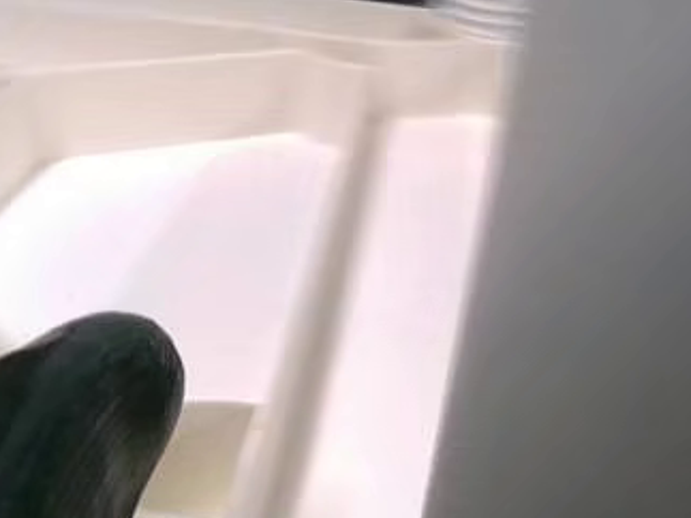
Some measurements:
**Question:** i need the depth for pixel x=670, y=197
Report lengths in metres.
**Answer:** 0.047 m.

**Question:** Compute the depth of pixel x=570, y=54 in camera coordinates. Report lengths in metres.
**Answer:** 0.049 m.

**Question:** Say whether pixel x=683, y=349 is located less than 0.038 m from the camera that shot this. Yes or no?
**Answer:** No.

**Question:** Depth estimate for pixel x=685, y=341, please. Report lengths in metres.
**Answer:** 0.050 m.

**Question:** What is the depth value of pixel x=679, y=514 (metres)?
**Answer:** 0.056 m.

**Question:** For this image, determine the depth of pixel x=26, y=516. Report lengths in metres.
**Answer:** 0.065 m.

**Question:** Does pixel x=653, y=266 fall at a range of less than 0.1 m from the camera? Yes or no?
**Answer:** Yes.

